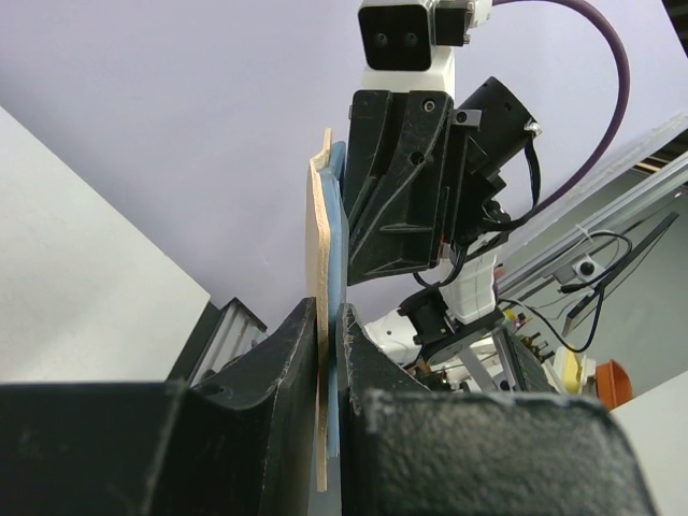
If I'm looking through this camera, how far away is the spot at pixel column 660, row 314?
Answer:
284.8 cm
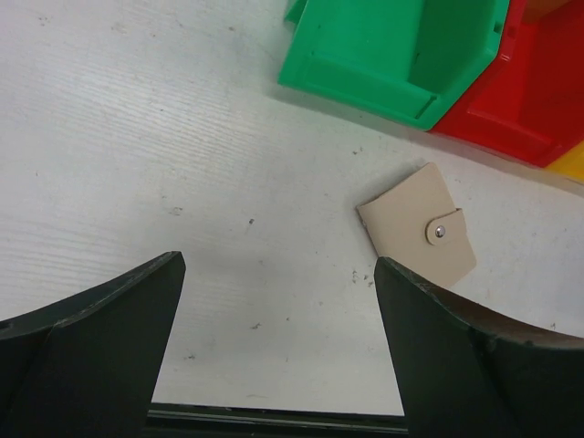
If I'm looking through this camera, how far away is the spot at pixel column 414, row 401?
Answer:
10.3 cm
